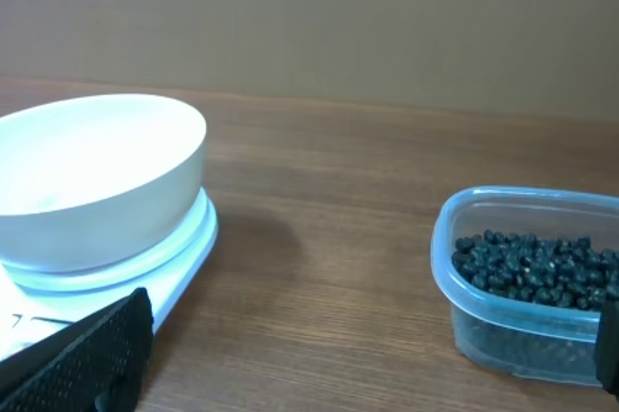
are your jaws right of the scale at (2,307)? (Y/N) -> Y.
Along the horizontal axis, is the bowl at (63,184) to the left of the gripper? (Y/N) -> Y.
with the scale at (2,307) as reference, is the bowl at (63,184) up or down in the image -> Up.
